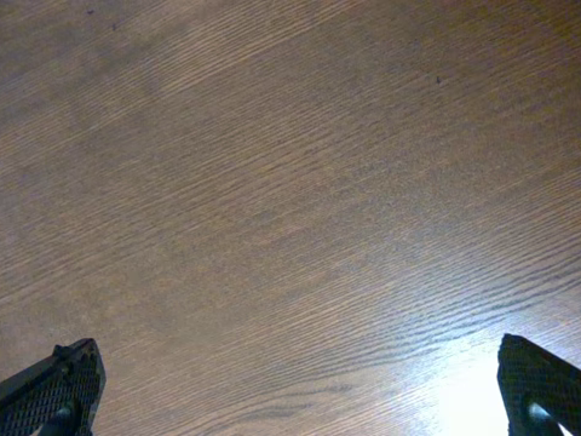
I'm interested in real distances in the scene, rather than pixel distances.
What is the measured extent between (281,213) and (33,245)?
0.673 ft

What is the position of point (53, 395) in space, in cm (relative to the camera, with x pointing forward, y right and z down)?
(7.9, -4.8, 3.6)

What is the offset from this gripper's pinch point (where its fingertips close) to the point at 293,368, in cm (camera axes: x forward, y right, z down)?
(21.8, 0.3, 8.6)

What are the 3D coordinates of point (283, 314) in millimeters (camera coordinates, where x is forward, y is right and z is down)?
(313, -5, 76)

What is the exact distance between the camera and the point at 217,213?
31.4 cm

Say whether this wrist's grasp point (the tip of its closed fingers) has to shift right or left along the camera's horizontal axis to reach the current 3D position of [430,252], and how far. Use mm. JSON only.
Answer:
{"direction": "right", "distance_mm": 110}

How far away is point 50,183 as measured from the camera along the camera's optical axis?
0.318m

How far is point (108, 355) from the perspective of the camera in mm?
318

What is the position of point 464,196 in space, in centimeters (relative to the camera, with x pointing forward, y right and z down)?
(30.8, 13.7, -1.7)

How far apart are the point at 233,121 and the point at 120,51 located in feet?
0.358

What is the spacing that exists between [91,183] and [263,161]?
141mm

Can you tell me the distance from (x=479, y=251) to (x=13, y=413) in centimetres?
31.0

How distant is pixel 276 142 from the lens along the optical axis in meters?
0.312

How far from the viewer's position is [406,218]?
30.9cm

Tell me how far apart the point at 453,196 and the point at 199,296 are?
0.710ft

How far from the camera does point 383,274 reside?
1.018 feet

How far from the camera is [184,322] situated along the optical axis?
0.315 meters

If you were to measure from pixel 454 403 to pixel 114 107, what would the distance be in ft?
1.185

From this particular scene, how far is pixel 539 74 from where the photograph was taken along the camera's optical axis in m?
0.306

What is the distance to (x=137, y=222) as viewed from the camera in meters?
0.316

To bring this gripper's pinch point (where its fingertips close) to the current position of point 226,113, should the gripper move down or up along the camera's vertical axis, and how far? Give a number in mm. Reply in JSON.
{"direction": "up", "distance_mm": 118}

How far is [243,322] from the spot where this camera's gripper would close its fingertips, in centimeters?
22.7
